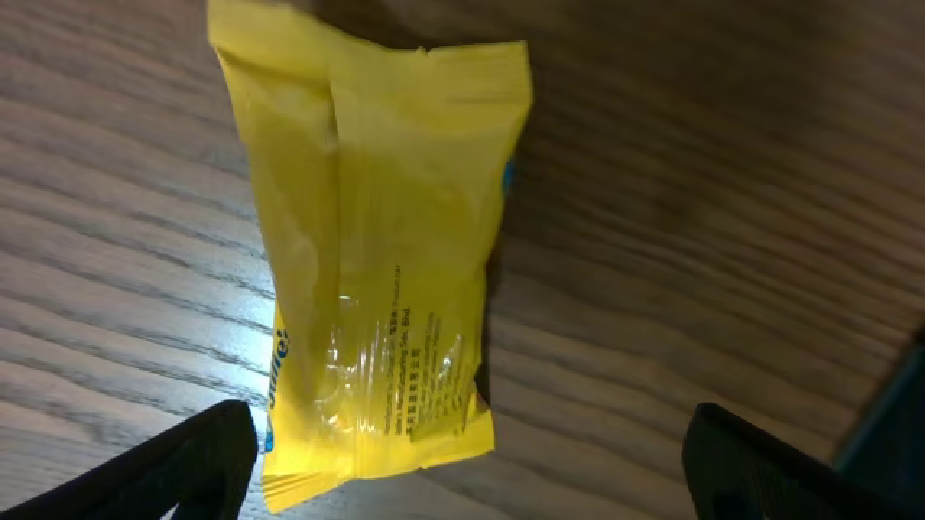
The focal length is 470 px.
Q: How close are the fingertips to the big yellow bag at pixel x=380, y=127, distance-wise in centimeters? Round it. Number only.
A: 6
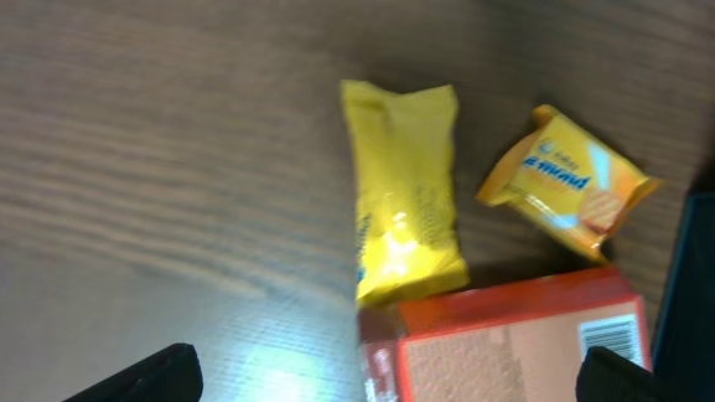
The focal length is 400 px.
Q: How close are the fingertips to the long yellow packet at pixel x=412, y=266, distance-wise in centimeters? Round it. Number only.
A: 11
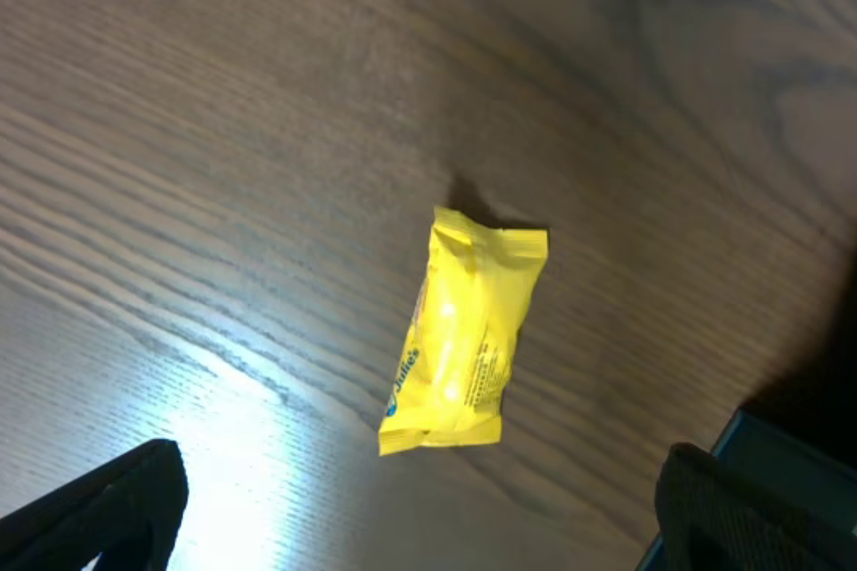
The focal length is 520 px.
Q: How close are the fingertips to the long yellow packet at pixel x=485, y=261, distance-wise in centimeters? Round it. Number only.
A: 15
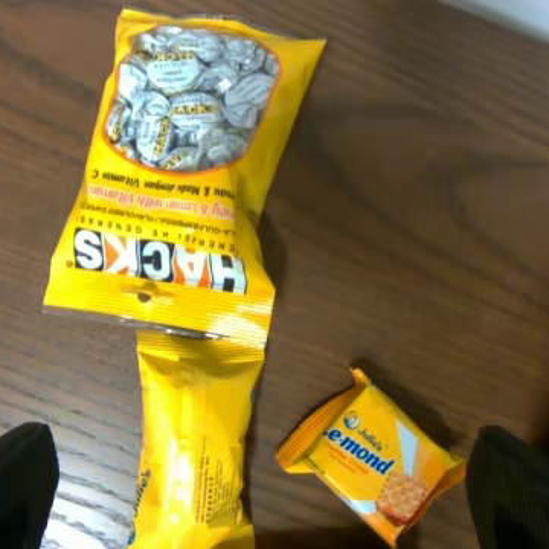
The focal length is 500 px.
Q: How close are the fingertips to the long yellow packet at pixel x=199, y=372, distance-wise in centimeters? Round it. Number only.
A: 14
